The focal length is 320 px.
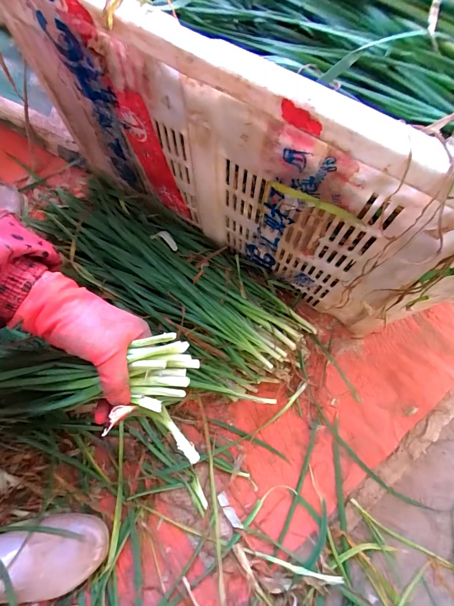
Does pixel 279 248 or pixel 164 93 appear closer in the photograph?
pixel 164 93

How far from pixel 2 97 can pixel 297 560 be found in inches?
32.27

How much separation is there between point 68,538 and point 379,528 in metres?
0.406

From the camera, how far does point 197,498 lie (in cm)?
43.2

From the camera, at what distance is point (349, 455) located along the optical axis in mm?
455

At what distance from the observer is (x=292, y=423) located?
0.474 meters

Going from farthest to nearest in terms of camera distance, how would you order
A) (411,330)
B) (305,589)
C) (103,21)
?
(411,330) → (305,589) → (103,21)

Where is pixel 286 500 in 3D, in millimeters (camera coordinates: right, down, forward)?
(83, 273, 441)

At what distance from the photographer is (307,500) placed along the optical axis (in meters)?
0.436

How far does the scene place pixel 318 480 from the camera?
44.6cm

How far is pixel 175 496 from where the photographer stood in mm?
437

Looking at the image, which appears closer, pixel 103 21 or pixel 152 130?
pixel 103 21

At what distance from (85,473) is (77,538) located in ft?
0.248

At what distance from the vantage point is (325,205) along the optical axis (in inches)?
11.44

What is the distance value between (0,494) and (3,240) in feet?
1.214

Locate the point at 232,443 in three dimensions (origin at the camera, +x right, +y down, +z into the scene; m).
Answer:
(0.008, 0.203, 0.460)

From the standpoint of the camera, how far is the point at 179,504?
1.422 ft

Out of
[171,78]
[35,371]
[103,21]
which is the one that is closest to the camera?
[103,21]

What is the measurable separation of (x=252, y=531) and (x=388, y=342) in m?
0.339

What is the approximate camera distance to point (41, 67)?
1.297ft

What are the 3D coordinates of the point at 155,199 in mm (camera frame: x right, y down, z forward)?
(-116, -168, 518)

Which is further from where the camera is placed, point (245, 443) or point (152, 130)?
point (245, 443)

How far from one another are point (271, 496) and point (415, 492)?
203 mm
